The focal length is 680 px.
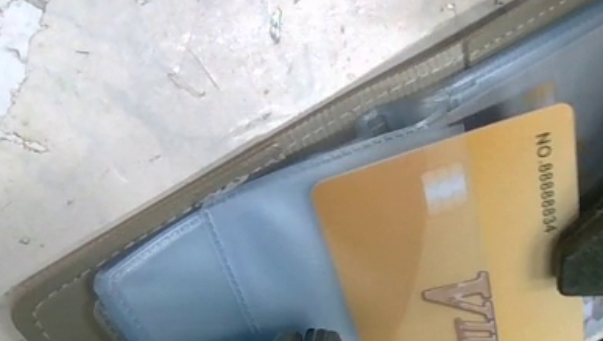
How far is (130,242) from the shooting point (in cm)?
12.8

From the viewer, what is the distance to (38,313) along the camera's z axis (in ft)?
0.408

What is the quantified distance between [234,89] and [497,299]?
0.247 feet

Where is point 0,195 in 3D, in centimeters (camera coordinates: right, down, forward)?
(-5.0, 0.4, 11.5)

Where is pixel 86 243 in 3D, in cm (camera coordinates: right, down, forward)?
(-3.9, 1.4, 12.4)

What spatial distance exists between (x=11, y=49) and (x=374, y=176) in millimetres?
68

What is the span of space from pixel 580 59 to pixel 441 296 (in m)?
0.062

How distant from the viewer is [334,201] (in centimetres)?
13.7

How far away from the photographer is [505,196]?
5.43 inches

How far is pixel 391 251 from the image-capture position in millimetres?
143

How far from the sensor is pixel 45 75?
0.112m

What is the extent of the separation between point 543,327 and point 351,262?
0.051 m

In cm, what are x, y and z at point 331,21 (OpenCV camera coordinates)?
(0.6, -2.8, 13.2)

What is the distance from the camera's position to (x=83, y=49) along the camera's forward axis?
0.113m

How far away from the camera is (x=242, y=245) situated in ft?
0.443

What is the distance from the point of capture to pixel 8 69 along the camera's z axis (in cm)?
10.9

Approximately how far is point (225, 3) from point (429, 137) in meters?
0.049
